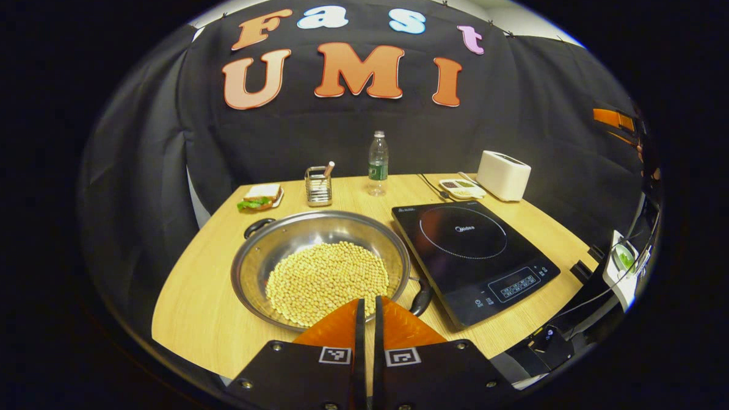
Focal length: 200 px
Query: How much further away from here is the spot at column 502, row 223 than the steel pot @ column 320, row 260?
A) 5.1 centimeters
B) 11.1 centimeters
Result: A
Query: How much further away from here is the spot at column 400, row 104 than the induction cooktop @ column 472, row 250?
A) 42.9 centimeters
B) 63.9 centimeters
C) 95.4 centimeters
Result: A
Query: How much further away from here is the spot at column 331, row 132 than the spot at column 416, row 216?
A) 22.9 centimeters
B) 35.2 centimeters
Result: B
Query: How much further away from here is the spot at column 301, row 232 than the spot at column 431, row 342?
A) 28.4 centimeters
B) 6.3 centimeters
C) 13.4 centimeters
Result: A
